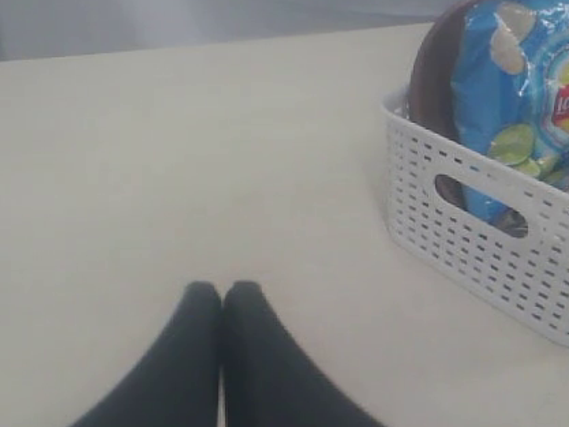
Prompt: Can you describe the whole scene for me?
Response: A pale, mostly empty tabletop fills the view, with a white perforated plastic basket at the right. The basket holds a shiny blue snack packet and a round, dark brown item. The dark tips of a gripper reach in from the bottom edge.

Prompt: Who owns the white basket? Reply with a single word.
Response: Unknown

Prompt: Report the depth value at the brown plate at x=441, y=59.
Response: 37.2 centimeters.

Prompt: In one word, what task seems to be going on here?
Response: Unclear

